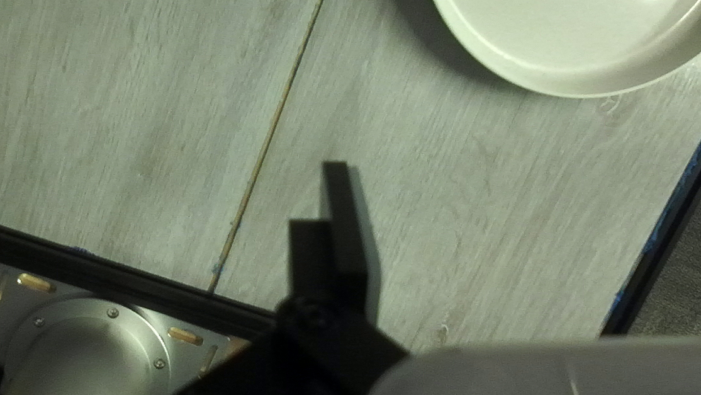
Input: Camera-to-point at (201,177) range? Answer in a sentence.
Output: In camera coordinates, the point at (201,177) has a depth of 48.6 cm.
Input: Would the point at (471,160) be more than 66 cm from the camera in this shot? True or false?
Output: false
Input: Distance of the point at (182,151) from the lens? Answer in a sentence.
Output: Relative to the camera, the point at (182,151) sits at a depth of 47.9 cm.
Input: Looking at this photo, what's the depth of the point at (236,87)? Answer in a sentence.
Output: The z-distance from the camera to the point at (236,87) is 47.3 cm.
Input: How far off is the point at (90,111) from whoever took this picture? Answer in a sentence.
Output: The point at (90,111) has a depth from the camera of 46.1 cm.
